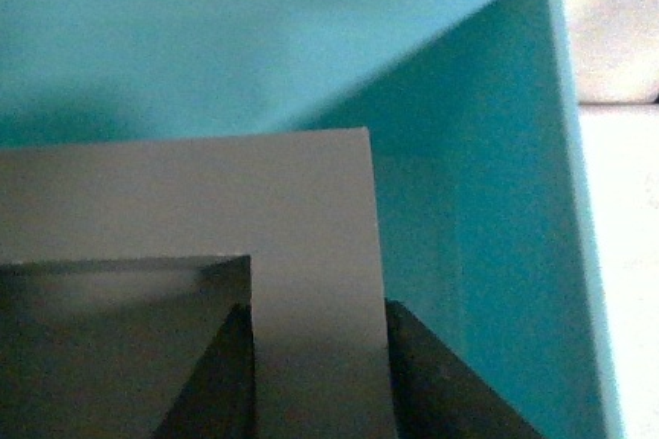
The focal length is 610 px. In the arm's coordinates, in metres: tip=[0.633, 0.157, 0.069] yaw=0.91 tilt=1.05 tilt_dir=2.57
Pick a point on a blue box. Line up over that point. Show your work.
Blue box: pixel (440, 57)
Spot straight below the gripper: (289, 315)
Gap right in the image ≈ 0.045 m
Gap up in the image ≈ 0.095 m
Image right, in the arm's axes = (cos(yaw), sin(yaw)) = (cos(0.91), sin(0.91)) = (0.614, 0.790)
Image up, in the arm's axes = (-sin(yaw), cos(yaw)) = (-0.790, 0.614)
Move = gap right × image right + gap up × image up = 0.045 × (0.614, 0.790) + 0.095 × (-0.790, 0.614) = (-0.047, 0.094) m
New position = tip + move = (0.633, 0.157) + (-0.047, 0.094) = (0.586, 0.251) m
Length of the move = √((-0.047)² + 0.094²) = 0.105 m
Lined up to begin with (within 0.02 m)? 0.105 ≥ 0.02, so no
